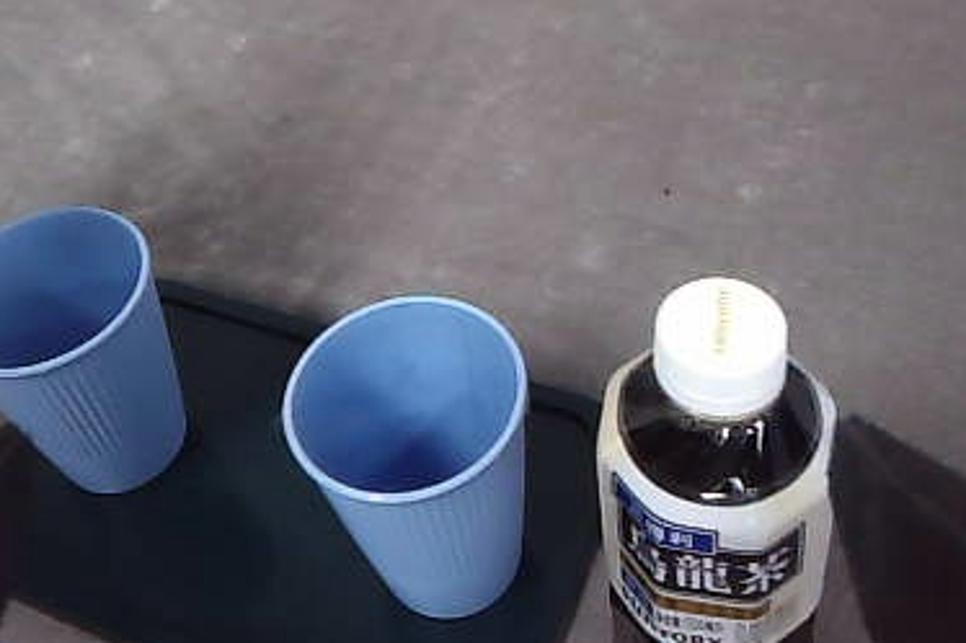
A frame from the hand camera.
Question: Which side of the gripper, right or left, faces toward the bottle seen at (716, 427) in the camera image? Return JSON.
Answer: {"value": "right"}

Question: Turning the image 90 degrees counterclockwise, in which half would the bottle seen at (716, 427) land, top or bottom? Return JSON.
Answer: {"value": "top"}

